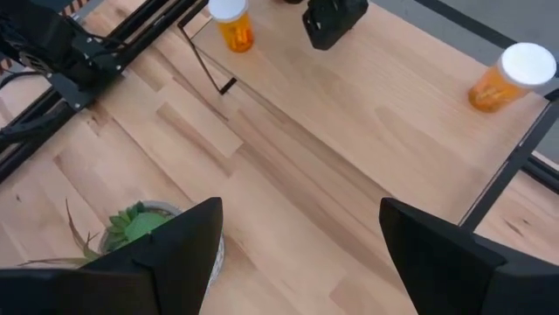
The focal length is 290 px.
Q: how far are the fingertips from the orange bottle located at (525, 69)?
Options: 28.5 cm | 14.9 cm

28.5 cm

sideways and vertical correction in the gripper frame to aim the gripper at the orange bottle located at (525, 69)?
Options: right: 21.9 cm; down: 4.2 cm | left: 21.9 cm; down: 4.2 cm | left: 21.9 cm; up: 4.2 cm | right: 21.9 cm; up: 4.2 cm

right: 21.9 cm; up: 4.2 cm

